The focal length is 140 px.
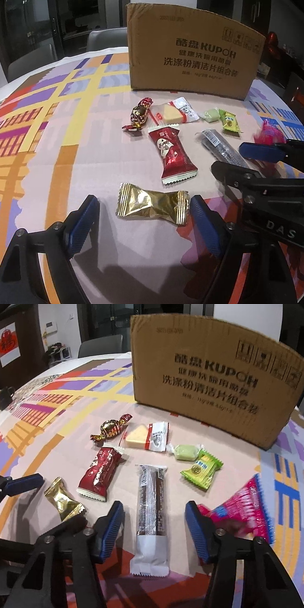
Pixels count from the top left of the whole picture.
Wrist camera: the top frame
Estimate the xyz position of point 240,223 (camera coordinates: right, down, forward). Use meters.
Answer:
(0.085, 0.066, 0.104)

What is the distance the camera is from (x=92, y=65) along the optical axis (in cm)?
34.3

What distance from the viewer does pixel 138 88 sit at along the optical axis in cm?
22.4

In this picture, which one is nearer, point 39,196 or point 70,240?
point 70,240

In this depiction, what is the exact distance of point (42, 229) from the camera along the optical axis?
0.296 ft

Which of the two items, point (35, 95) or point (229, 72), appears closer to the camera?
point (229, 72)

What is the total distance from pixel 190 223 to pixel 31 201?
0.524 ft

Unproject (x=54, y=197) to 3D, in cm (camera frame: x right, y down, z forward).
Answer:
(-9.5, 4.3, 11.2)

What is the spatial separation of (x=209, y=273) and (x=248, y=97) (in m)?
0.342

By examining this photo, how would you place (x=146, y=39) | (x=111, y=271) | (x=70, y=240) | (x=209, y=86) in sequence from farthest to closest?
(x=209, y=86), (x=146, y=39), (x=111, y=271), (x=70, y=240)

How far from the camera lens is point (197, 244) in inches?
3.74

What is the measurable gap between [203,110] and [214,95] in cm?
6.6

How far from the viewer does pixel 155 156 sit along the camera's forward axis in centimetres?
14.7

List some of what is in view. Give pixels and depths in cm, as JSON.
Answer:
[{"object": "worktop", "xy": [36, 168], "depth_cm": 12.9}, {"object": "gold candy", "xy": [151, 207], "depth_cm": 10.7}]

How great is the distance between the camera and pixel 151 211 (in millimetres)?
106

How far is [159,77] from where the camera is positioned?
0.684 feet

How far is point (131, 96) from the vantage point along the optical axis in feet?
0.715

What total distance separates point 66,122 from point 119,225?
6.30 inches
